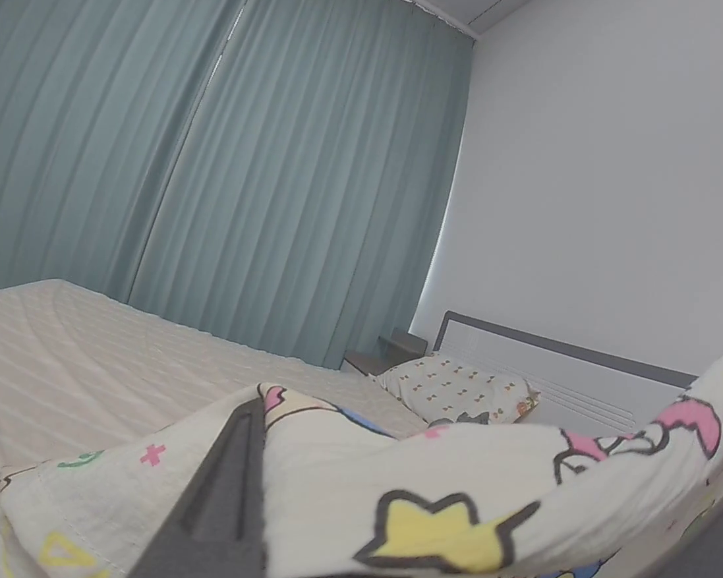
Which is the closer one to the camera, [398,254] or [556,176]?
[556,176]

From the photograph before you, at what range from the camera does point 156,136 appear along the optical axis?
1433 millimetres

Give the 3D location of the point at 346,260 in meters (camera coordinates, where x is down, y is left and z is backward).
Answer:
(-0.168, 0.087, -2.033)

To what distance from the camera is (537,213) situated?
160.4cm

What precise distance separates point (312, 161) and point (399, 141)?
62.0 cm

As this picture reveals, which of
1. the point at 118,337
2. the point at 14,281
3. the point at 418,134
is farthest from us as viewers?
the point at 418,134

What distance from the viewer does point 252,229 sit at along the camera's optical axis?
1758 mm

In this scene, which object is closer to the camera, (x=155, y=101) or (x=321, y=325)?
(x=155, y=101)

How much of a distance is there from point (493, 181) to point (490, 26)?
1356 millimetres

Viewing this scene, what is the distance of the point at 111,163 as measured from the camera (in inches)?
53.11

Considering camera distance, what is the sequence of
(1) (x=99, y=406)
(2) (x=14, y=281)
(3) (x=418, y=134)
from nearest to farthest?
(1) (x=99, y=406)
(2) (x=14, y=281)
(3) (x=418, y=134)

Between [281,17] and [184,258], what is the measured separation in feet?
5.190

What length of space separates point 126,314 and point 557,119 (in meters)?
2.235

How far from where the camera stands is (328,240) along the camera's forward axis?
1.963m

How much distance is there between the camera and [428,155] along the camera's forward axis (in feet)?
7.191

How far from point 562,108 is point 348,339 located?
1.734 meters

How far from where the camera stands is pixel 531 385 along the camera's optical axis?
4.500 feet

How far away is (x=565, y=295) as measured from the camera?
137.3 centimetres

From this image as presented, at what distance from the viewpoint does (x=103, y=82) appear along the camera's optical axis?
4.081 ft

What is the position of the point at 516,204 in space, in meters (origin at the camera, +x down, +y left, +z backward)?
(-0.405, -0.817, -1.738)

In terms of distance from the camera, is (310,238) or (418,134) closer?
(310,238)

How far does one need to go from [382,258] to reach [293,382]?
1075 millimetres

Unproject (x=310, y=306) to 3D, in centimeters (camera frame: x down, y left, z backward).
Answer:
(10.2, 28.7, -197.2)
